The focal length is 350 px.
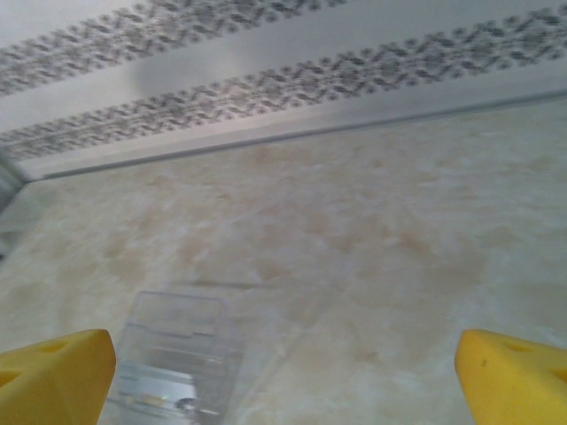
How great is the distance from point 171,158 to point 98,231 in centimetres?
18.5

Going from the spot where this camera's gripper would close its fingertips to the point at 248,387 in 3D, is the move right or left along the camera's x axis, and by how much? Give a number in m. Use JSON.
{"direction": "left", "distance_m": 0.034}

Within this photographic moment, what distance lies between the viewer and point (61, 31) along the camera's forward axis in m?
0.529

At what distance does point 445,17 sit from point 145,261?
51.0 centimetres

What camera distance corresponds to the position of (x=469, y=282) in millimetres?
332

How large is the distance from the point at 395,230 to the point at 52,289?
47.9cm

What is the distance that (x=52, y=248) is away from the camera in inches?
22.26

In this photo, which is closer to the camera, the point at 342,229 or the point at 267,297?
the point at 267,297

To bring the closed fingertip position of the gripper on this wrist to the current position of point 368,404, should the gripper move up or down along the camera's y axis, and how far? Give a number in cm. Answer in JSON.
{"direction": "down", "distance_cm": 12.1}

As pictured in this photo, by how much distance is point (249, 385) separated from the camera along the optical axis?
32.6cm

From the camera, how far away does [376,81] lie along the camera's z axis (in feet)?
1.691

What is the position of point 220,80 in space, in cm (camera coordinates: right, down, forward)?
(-10.1, -21.6, 55.1)

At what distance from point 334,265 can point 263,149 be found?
0.879ft

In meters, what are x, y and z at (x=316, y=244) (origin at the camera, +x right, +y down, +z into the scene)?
(0.039, 0.034, 0.414)

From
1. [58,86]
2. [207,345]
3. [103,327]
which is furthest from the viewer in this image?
[58,86]

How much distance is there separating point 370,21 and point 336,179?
0.697ft

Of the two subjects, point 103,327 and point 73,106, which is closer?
point 103,327

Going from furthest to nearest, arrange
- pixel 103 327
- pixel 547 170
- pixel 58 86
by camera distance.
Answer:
pixel 58 86 → pixel 103 327 → pixel 547 170

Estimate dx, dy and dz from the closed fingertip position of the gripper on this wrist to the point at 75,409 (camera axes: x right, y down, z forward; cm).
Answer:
(-4.8, 0.8, -1.5)

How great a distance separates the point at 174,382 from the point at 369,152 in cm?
37.6

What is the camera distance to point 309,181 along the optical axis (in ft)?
1.613

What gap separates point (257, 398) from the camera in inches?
12.43

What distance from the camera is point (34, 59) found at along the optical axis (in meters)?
0.571

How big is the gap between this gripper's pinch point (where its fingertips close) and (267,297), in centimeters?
29.7

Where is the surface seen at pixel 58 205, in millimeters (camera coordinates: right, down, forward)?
(-425, -20, 653)

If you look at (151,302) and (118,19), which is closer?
(151,302)

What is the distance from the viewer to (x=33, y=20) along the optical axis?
1.717 ft
